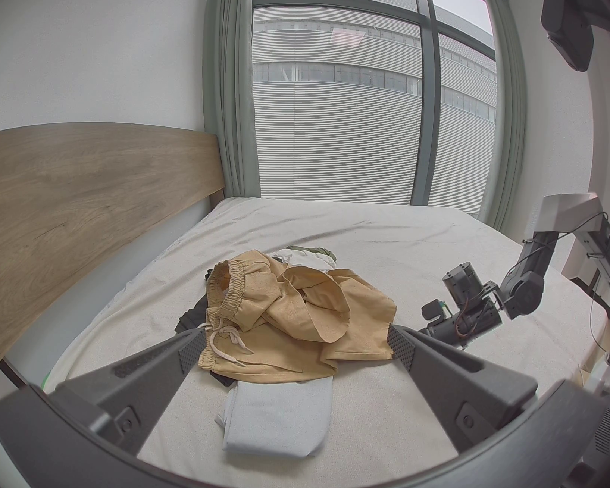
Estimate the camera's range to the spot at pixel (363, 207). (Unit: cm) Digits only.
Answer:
127.8
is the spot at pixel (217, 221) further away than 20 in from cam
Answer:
yes
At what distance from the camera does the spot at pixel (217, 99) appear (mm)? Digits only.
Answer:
1014
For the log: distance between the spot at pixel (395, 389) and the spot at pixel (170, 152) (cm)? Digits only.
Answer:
107.6
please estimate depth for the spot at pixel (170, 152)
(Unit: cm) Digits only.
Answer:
68.0
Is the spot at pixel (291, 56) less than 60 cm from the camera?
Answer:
no
